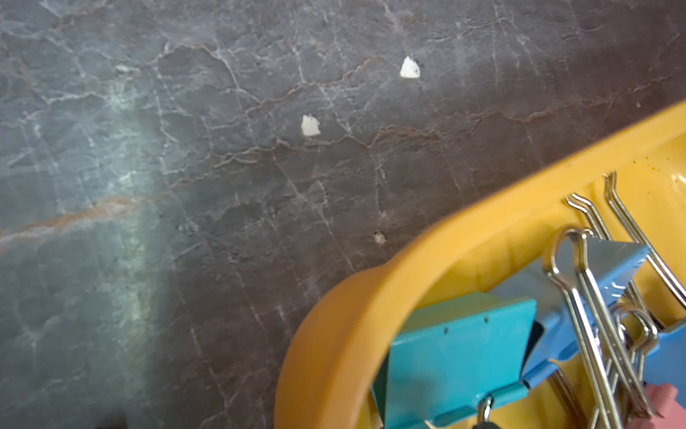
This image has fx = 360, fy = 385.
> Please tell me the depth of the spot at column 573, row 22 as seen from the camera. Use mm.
192 mm
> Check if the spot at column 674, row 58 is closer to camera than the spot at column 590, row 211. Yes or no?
No
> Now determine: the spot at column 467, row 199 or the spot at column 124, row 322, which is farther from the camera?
The spot at column 467, row 199
